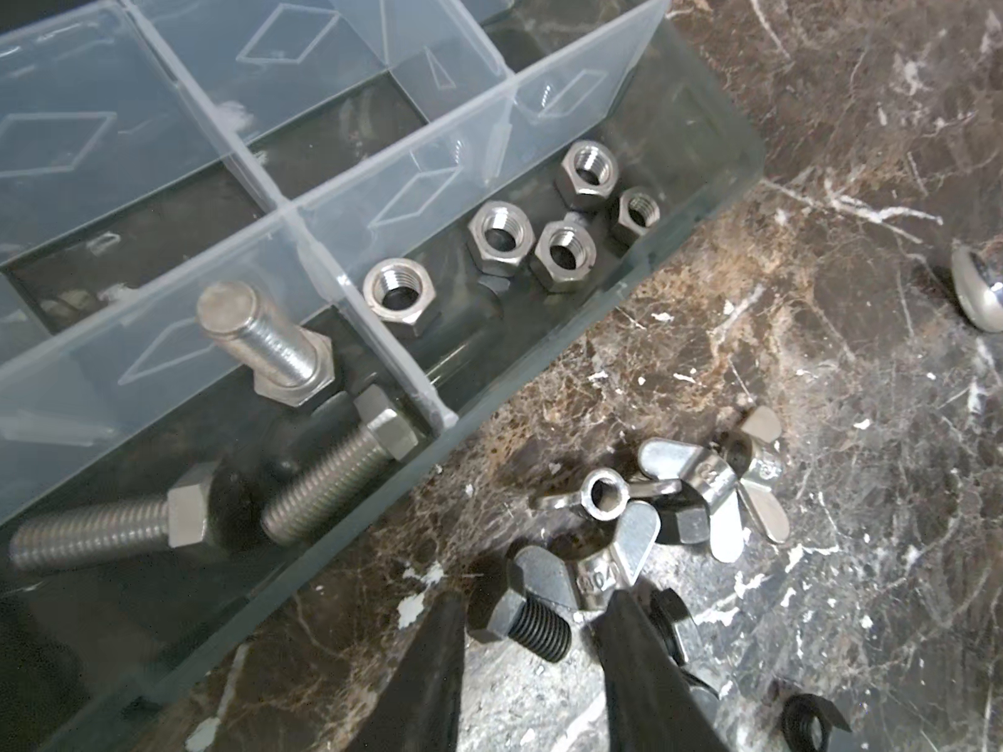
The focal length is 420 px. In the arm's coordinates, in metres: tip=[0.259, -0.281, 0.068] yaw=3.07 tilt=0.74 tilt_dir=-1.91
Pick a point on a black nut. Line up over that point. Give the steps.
Black nut: pixel (800, 719)
Where the gripper would land: (498, 578)
Gap right in the image ≈ 0.120 m
Gap up in the image ≈ -0.055 m
Image right, in the arm's axes = (cos(yaw), sin(yaw)) = (cos(3.07), sin(3.07)) = (-0.997, 0.072)
Image up, in the arm's axes = (-sin(yaw), cos(yaw)) = (-0.072, -0.997)
Move = gap right × image right + gap up × image up = 0.120 × (-0.997, 0.072) + (-0.055) × (-0.072, -0.997) = (-0.116, 0.063) m
Goal = tip + move = (0.259, -0.281) + (-0.116, 0.063) = (0.143, -0.218) m
Length of the move = √((-0.116)² + 0.063²) = 0.132 m
Lined up before the move (within 0.02 m)? 0.132 ≥ 0.02, so no
